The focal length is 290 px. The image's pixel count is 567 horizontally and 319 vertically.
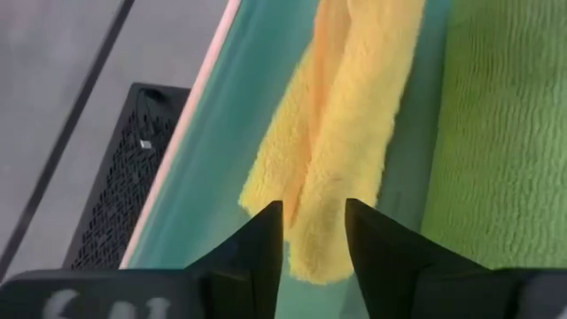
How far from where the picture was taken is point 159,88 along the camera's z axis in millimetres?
525

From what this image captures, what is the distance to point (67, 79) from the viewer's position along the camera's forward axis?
142.3 centimetres

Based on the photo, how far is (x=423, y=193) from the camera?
147mm

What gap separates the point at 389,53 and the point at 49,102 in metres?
1.802

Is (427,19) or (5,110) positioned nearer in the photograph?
(427,19)

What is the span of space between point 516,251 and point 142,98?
0.571 metres

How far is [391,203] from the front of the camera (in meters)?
0.151

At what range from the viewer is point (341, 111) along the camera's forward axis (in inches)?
4.94

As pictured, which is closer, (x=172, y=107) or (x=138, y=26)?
(x=172, y=107)

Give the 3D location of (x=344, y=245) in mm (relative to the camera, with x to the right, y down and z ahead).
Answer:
(26, 36, 127)

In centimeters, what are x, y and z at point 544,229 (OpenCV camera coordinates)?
(9.2, 2.4, 10.1)

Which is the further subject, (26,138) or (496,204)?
(26,138)

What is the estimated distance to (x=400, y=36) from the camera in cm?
13.3

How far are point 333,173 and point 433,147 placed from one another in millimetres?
63

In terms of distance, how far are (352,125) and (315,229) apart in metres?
0.049

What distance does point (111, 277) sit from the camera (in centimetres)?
3.5

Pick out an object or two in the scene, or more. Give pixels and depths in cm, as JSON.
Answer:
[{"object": "rolled lime green towel", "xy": [496, 133], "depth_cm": 11.8}, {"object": "rolled yellow towel", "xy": [355, 105], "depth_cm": 12.7}]

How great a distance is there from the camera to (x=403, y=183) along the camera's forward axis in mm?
151
